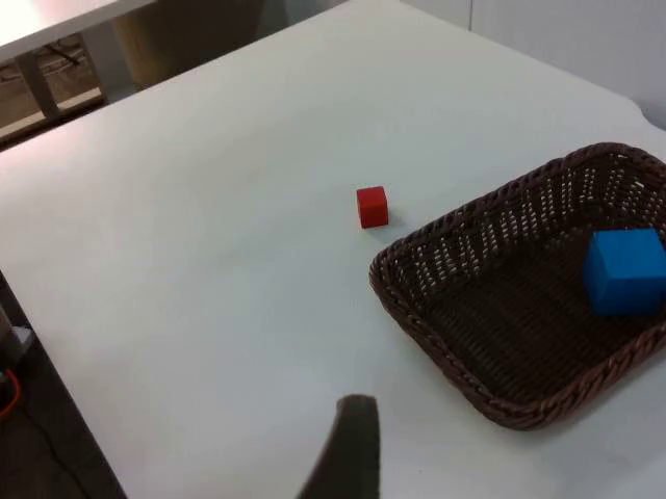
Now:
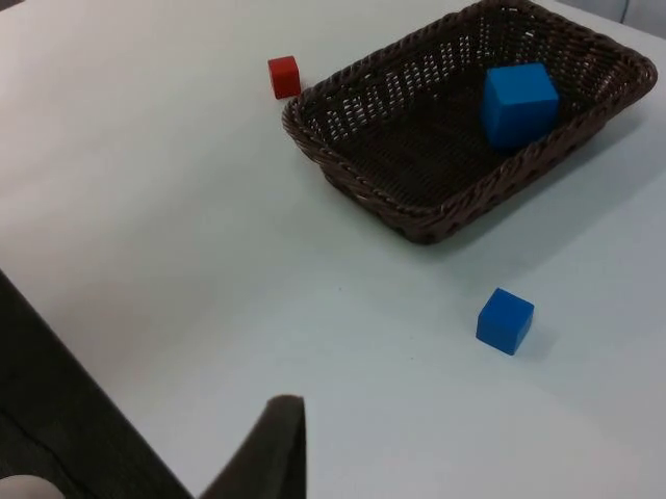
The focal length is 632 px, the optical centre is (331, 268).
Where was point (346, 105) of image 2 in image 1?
[436, 255]
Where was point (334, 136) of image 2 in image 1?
[422, 286]
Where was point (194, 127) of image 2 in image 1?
[277, 254]
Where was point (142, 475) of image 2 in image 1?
out of view
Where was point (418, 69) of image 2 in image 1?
[515, 217]
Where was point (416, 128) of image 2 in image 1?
[510, 279]
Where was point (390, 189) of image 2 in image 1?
[480, 354]
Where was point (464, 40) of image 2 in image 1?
[567, 185]
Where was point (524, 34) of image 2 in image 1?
[634, 183]
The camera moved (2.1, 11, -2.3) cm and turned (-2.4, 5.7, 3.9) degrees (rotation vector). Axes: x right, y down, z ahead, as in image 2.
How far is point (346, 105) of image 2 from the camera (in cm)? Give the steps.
In image 1: (436, 255)
Lens distortion: small
Corrected for the turn = (436, 255) rotated by (2.4, -5.7, -3.9) degrees = (370, 224)
Parallax in y = 224 - 105 = 119 px
Pixels from centre = 224 - 268 = -44 px
Depth = (focal length * move down - pixels from centre * move ahead) / parallax = (632 * 11 - (-44) * (-2.3)) / 119 = (6952 - 101.2) / 119 = 6850.8 / 119 = 57.6 cm
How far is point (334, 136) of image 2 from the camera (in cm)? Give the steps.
In image 1: (422, 286)
Lens distortion: small
Corrected for the turn = (422, 286) rotated by (2.4, -5.7, -3.9) degrees = (359, 255)
Parallax in y = 255 - 136 = 119 px
Pixels from centre = 255 - 268 = -13 px
Depth = (focal length * move down - pixels from centre * move ahead) / parallax = (632 * 11 - (-13) * (-2.3)) / 119 = (6952 - 29.9) / 119 = 6922.1 / 119 = 58.2 cm
